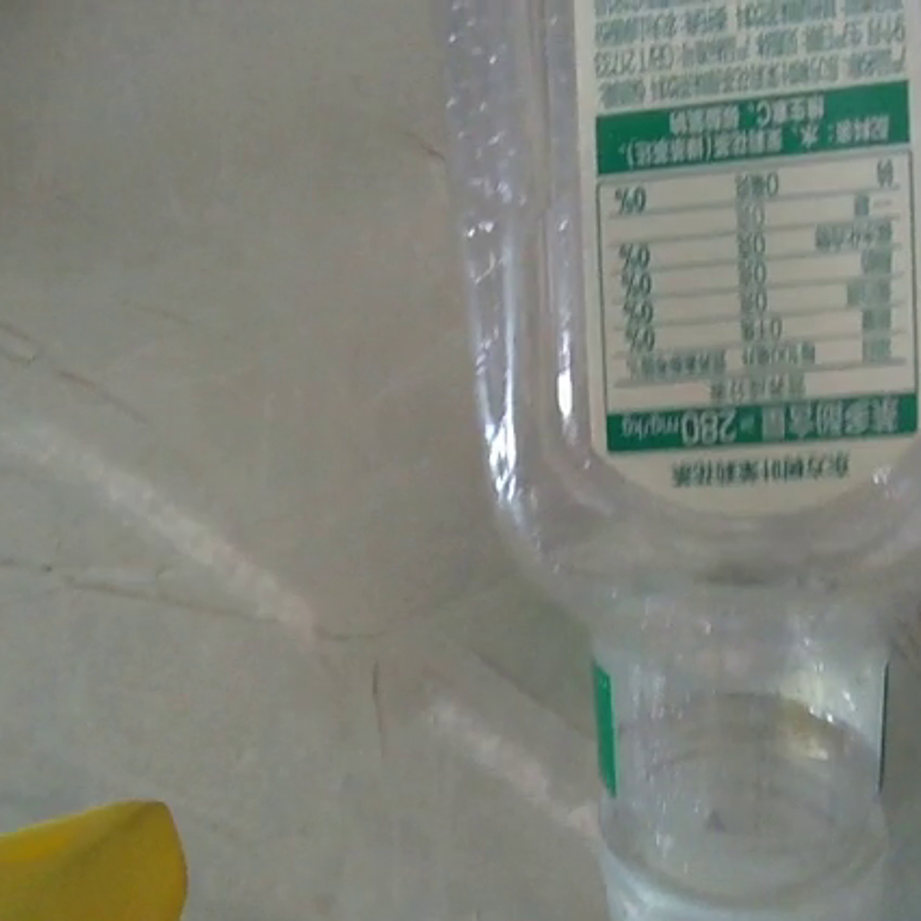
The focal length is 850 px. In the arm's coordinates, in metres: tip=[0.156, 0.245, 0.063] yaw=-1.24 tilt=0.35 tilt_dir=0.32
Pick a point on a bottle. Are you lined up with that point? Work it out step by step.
Bottle: pixel (753, 222)
Going straight down, the gripper lands at: (572, 697)
Offset right in the picture: about 0.015 m
Offset up in the picture: about 0.063 m
Picture right, in the arm's axes = (cos(yaw), sin(yaw)) = (cos(-1.24), sin(-1.24)) = (0.325, -0.946)
Picture up, in the arm's axes = (-sin(yaw), cos(yaw)) = (0.946, 0.325)
Move = offset right * picture right + offset up * picture up = 0.015 * (0.325, -0.946) + 0.063 * (0.946, 0.325) = (0.064, 0.006) m
New position = tip + move = (0.156, 0.245) + (0.064, 0.006) = (0.220, 0.251) m
Length of the move = sqrt(0.064^2 + 0.006^2) = 0.064 m
Lined up (within 0.02 m)? 0.064 >= 0.02, so no
